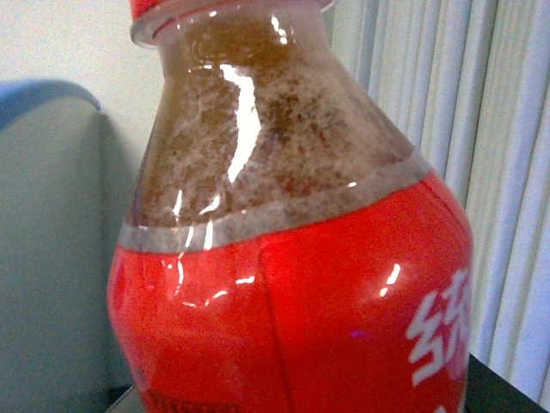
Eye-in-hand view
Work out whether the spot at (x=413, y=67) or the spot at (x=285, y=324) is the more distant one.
The spot at (x=413, y=67).

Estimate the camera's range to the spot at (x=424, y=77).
18.5 inches.

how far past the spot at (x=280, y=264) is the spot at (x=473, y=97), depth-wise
12.4 inches.

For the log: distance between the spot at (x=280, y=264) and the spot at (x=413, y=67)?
20.1 inches.

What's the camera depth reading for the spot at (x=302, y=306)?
2.7 inches.

